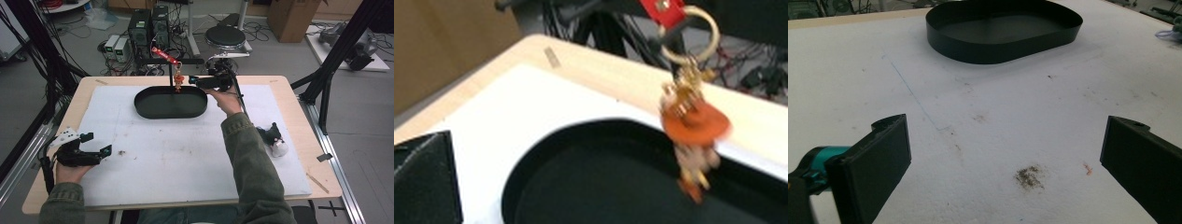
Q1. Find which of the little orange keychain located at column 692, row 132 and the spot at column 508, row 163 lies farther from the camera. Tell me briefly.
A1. The spot at column 508, row 163 is farther.

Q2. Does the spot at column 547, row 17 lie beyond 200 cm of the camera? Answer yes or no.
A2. no

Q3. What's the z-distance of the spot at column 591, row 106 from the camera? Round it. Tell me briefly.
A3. Maybe 47 cm.

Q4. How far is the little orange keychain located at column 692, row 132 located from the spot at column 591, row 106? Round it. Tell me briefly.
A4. Close to 25 cm.

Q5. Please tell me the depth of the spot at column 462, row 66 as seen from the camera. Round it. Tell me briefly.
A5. That's 198 cm.

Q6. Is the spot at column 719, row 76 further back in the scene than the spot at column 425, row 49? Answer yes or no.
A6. no

